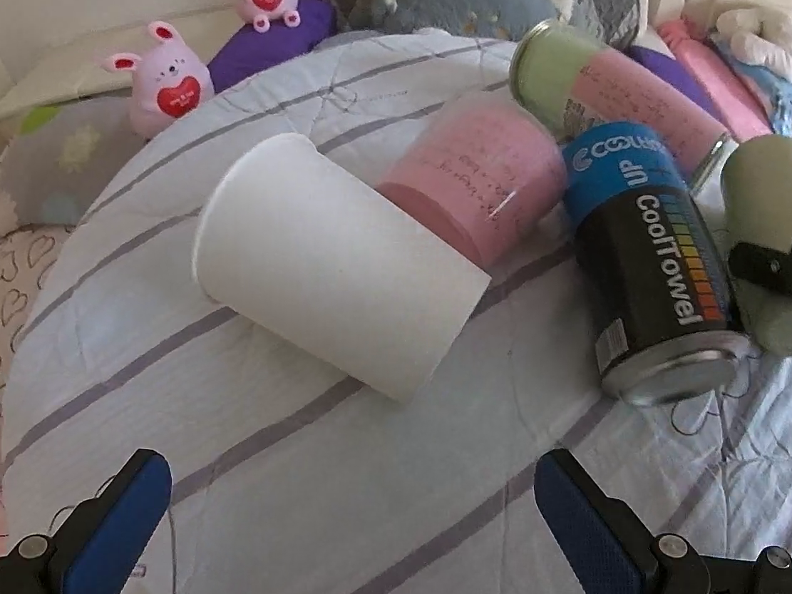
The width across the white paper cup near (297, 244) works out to 5.7 centimetres.
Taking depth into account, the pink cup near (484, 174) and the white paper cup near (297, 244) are 7.5 centimetres apart.
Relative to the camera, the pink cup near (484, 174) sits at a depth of 15.0 centimetres.
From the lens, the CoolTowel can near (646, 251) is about 12.7 centimetres away.
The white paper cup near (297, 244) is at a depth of 13.0 centimetres.
